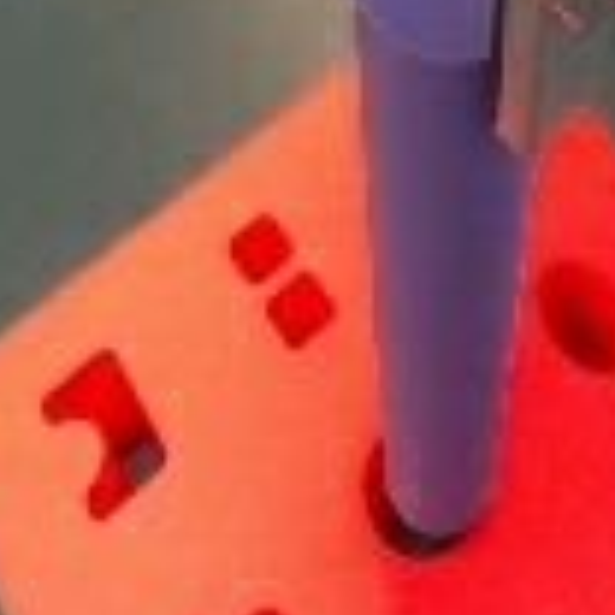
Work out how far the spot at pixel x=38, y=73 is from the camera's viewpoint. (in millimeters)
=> 446 mm
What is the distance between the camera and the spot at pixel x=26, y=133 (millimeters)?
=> 430 mm
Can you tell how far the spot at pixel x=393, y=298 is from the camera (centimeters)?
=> 19.0 cm
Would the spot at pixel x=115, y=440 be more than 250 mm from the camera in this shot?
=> Yes
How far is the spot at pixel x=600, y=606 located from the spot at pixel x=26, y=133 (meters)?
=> 0.298 m
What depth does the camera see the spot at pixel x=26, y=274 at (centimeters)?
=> 39.5 cm
